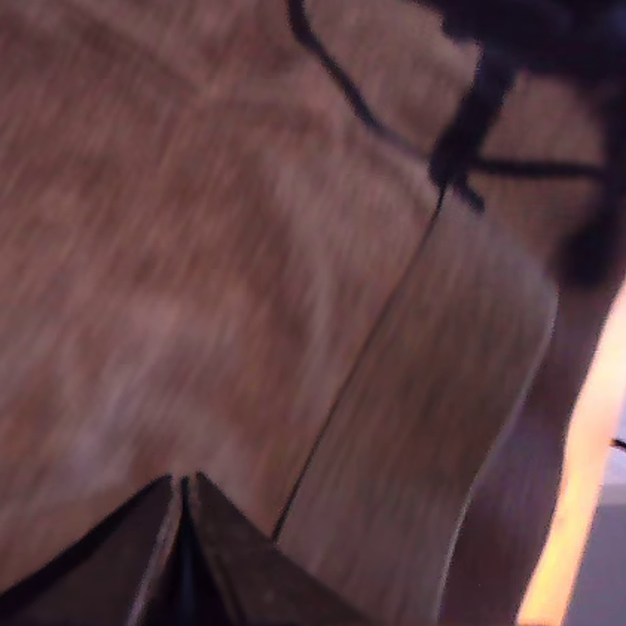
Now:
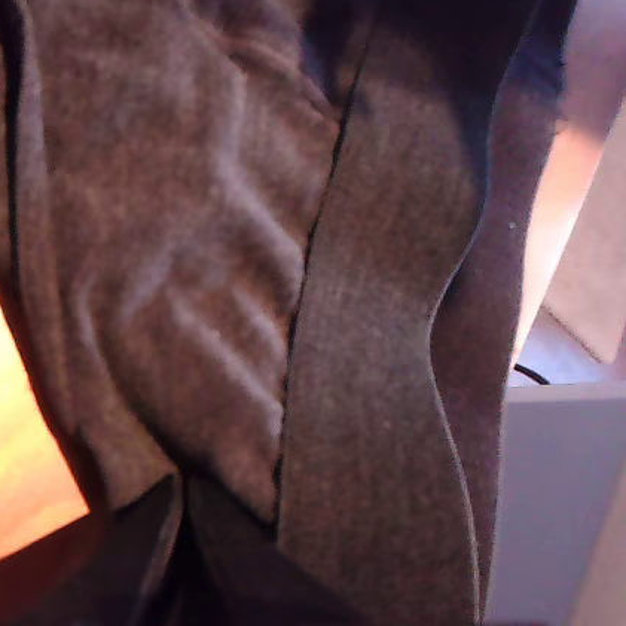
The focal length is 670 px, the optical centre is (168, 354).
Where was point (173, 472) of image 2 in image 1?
moved
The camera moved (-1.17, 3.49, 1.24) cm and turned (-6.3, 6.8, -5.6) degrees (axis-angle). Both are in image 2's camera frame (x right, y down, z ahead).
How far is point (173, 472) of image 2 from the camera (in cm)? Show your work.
Match in image 1: it moved, so can't triangulate
Depth ≈ 12.0 cm
